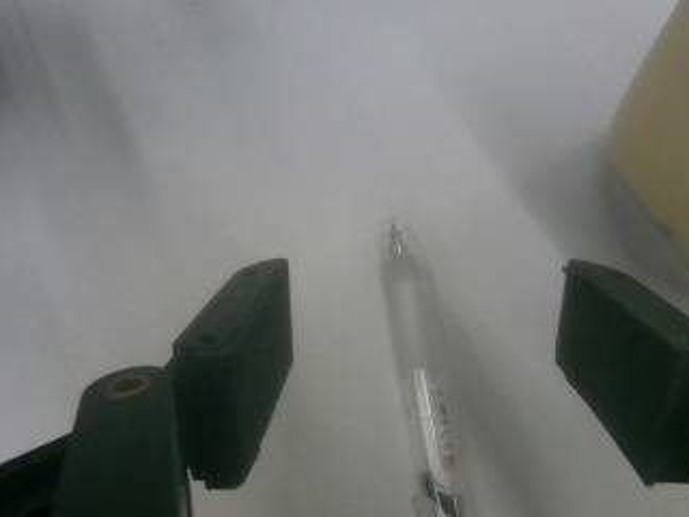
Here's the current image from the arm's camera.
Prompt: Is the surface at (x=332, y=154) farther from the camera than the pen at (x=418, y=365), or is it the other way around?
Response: The surface at (x=332, y=154)

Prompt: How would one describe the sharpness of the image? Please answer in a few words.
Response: Soft and somewhat blurry

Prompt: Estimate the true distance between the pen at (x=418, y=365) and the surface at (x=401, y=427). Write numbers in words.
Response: Two centimetres

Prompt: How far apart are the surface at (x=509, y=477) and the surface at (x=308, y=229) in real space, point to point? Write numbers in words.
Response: Eleven centimetres

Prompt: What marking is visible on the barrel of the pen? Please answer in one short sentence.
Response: There is a small label with dark, illegible print on the barrel.

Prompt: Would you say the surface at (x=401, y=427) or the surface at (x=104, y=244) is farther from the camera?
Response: The surface at (x=104, y=244)

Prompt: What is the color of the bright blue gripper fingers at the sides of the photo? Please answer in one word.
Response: Black

